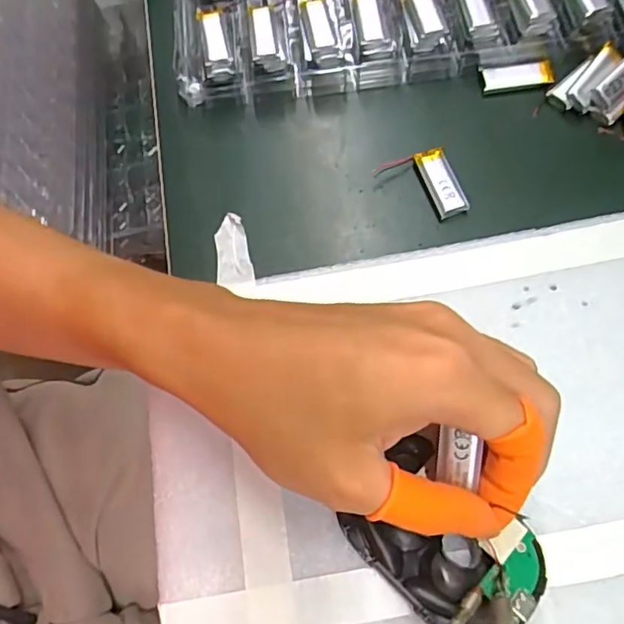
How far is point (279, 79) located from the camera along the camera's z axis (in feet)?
1.091

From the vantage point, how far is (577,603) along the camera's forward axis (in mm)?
227

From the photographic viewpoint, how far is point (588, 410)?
254 millimetres

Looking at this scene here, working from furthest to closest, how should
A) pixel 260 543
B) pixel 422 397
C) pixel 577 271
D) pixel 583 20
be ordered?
1. pixel 583 20
2. pixel 577 271
3. pixel 260 543
4. pixel 422 397

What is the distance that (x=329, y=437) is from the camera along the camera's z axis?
0.184 meters

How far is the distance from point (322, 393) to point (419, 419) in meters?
0.032

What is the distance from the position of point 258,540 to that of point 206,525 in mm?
24

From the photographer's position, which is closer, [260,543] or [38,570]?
[260,543]

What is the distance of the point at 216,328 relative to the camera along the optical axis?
20.0 cm

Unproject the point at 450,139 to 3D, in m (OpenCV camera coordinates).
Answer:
(0.080, -0.099, 0.332)

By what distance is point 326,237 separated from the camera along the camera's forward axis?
12.06 inches

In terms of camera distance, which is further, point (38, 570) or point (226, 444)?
point (38, 570)

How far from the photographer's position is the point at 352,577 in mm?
233

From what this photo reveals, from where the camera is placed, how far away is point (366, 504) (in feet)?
0.631

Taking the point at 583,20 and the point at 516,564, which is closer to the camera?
the point at 516,564

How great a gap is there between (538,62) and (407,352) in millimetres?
239

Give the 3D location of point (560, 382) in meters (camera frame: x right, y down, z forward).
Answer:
(0.112, 0.032, 0.259)

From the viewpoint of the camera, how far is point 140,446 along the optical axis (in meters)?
0.354

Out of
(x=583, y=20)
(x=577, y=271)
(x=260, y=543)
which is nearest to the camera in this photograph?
(x=260, y=543)

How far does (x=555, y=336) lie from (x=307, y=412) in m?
0.144

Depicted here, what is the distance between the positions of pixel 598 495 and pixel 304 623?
0.431ft

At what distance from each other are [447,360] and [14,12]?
0.631m

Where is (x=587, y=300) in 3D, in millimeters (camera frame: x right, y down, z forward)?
(130, -6, 273)
